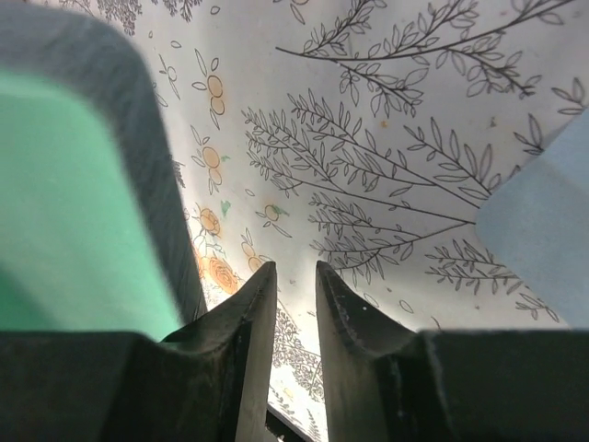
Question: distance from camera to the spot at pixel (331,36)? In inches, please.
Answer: 4.1 inches

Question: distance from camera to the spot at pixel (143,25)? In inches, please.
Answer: 6.5 inches

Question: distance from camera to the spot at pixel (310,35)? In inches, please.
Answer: 4.3 inches

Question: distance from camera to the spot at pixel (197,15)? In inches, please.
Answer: 5.4 inches

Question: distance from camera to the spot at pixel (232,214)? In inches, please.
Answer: 7.3 inches

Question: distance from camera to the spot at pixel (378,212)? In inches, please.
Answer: 4.8 inches

